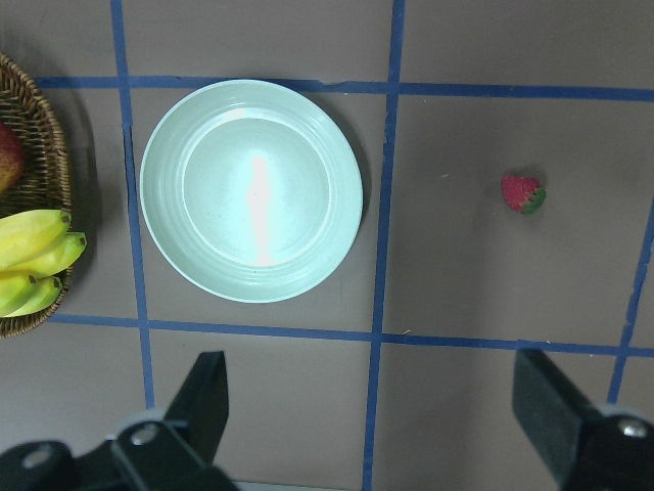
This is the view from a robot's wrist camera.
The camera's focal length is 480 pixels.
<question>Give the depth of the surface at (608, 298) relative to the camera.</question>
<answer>Close to 44.8 centimetres.</answer>
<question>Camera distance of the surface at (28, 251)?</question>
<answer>37.5 centimetres or so.</answer>
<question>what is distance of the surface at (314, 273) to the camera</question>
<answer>Its depth is about 44.2 centimetres.</answer>
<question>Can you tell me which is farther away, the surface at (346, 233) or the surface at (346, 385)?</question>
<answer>That would be the surface at (346, 385).</answer>
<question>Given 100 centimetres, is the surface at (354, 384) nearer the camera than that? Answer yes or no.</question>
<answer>yes</answer>
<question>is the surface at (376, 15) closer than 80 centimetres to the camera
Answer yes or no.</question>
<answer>yes</answer>
